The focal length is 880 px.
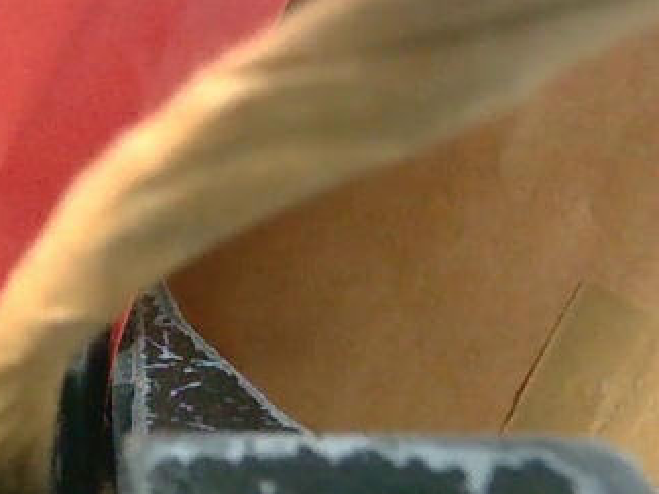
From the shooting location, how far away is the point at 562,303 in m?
0.23

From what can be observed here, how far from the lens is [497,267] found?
22.2cm

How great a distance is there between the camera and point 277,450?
0.04 metres

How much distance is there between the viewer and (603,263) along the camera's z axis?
8.94 inches

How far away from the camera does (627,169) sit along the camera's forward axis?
0.735 ft

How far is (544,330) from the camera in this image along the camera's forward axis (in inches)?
8.92

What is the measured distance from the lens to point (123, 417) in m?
0.08

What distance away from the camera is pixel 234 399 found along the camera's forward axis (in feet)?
0.29
